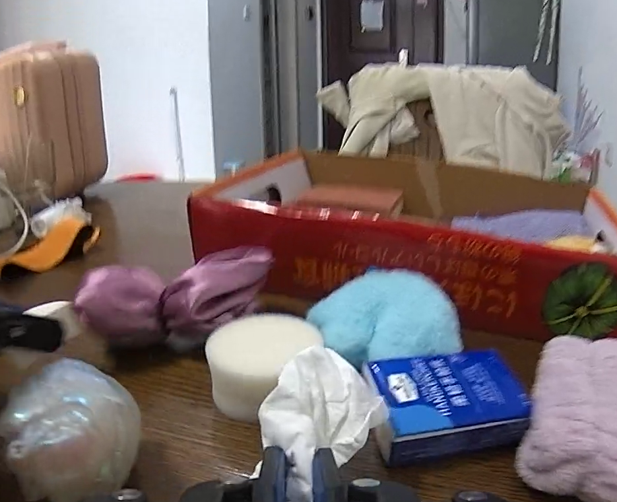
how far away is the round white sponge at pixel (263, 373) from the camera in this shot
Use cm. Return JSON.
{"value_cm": 22.1}
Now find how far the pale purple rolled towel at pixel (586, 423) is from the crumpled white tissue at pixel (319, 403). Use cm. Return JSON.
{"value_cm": 12.0}
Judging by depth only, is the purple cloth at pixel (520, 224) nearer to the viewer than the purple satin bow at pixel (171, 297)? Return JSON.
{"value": false}
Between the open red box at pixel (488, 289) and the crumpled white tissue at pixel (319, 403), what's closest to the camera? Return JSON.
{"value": "crumpled white tissue"}
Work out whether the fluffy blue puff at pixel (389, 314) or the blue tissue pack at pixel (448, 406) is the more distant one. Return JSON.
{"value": "fluffy blue puff"}
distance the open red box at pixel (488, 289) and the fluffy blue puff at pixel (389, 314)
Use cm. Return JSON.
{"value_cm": 7.7}
